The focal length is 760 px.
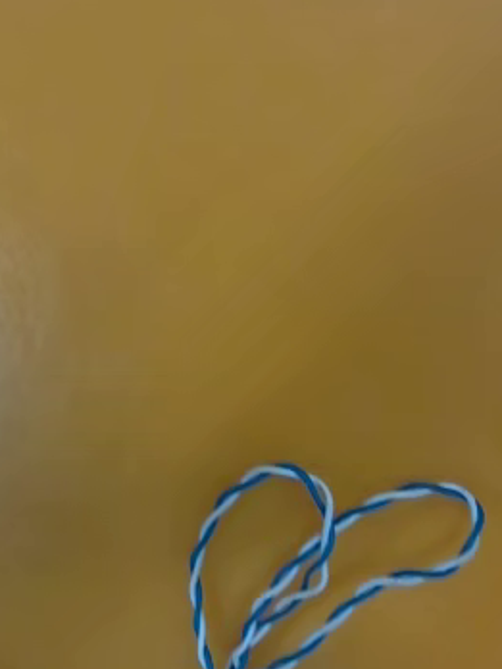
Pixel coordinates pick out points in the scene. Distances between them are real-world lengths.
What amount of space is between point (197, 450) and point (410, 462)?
3.7cm

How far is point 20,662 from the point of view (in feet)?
0.47

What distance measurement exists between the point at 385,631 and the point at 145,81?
10.7 centimetres

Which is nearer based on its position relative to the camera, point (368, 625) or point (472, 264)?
point (472, 264)

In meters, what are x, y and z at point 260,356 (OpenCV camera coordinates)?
(0.002, 0.004, 0.126)

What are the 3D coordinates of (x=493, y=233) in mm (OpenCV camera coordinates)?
(38, -16, 120)

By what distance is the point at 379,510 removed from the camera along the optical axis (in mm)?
135

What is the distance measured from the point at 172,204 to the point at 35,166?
0.071 feet

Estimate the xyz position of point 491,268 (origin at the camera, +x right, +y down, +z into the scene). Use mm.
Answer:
(38, -10, 121)

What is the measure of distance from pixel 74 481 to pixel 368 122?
7.8 cm

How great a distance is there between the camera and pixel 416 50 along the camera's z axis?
111 mm

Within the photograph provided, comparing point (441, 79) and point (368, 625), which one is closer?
point (441, 79)

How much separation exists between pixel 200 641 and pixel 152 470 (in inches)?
1.42

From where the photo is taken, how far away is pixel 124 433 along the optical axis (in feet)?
0.43

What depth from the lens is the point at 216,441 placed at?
0.13 m

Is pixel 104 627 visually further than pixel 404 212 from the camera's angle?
Yes

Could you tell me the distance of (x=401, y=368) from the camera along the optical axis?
126 millimetres

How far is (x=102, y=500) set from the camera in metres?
0.13

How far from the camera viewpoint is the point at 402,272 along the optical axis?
0.12 metres

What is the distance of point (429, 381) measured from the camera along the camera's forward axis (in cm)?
12.7

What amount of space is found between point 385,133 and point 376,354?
0.116 feet
